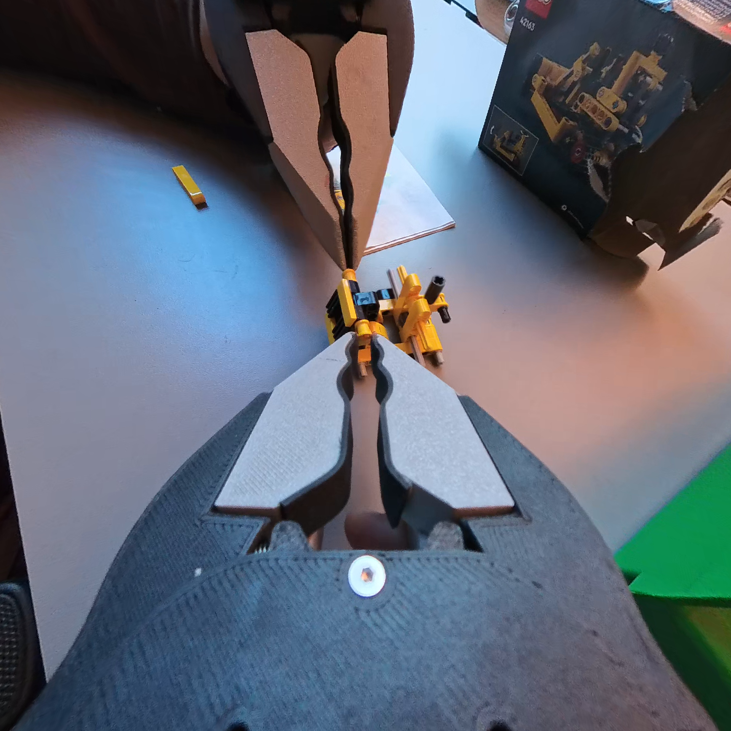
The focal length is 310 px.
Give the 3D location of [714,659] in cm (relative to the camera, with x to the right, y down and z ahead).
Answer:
(10.9, 9.2, 9.6)

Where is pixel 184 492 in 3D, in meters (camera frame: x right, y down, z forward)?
(-0.039, 0.028, 0.066)

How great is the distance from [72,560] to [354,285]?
0.567ft

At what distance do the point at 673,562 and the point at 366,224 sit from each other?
7.69 inches

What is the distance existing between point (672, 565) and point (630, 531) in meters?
0.046

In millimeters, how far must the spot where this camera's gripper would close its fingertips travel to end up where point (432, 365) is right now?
56

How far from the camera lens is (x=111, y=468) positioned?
0.144 meters

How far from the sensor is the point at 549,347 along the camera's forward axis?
0.204 m

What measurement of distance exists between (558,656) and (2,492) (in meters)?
0.351

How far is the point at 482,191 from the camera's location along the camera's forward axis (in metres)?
0.268

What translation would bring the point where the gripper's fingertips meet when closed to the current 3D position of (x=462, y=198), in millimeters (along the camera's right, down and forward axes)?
(83, -128, 108)

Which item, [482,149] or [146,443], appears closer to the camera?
[146,443]

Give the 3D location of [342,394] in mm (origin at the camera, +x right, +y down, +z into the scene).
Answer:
(-7, 9, 97)

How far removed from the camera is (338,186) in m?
0.248

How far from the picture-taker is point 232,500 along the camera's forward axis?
0.213 ft

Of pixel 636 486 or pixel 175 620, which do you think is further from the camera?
pixel 636 486

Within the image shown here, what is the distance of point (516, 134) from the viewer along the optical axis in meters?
0.258

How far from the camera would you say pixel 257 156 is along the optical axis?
9.97 inches

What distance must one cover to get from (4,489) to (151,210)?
0.229 m

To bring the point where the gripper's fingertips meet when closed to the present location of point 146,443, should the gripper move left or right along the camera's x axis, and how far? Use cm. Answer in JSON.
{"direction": "left", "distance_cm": 10.8}

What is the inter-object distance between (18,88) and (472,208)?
0.389 meters

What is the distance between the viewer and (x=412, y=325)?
16.8 centimetres

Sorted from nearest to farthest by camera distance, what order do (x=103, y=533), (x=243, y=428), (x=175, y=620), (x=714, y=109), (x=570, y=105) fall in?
(x=175, y=620) → (x=243, y=428) → (x=103, y=533) → (x=714, y=109) → (x=570, y=105)

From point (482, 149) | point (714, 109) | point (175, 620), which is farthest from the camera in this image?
point (482, 149)

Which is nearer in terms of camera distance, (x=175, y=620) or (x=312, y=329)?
(x=175, y=620)

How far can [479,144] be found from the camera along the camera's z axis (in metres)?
0.294

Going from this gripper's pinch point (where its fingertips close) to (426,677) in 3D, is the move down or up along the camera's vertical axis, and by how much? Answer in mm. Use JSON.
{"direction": "down", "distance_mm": 55}
